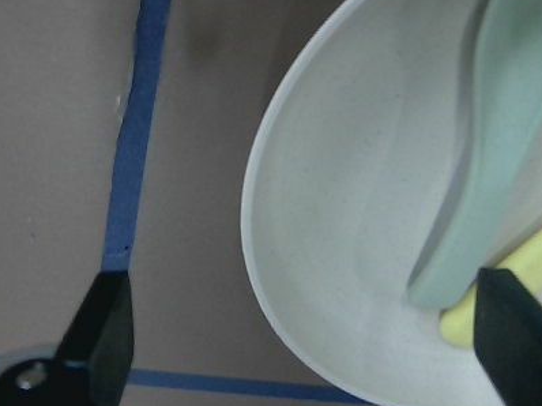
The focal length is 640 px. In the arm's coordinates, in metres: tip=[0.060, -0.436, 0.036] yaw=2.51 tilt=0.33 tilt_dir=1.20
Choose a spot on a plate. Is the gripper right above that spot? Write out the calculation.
Plate: at (360, 143)
Where the gripper would land: (281, 173)
Gap right in the picture ≈ 0.027 m
Gap up in the picture ≈ 0.004 m
Picture right, in the arm's axes = (cos(yaw), sin(yaw)) = (cos(2.51), sin(2.51)) = (-0.807, 0.590)
Picture up, in the arm's axes = (-sin(yaw), cos(yaw)) = (-0.590, -0.807)
Move = gap right × picture right + gap up × picture up = 0.027 × (-0.807, 0.590) + 0.004 × (-0.590, -0.807) = (-0.024, 0.013) m
New position = tip + move = (0.060, -0.436) + (-0.024, 0.013) = (0.036, -0.423) m
Length of the move = √((-0.024)² + 0.013²) = 0.027 m
Lined up (within 0.02 m)? 0.027 ≥ 0.02, so no
